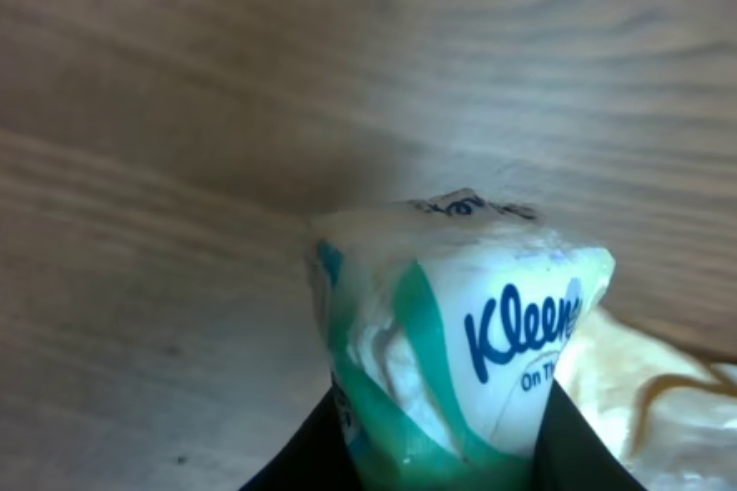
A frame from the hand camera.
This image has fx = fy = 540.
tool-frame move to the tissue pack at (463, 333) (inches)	0 to the right, 1 up, 1 back
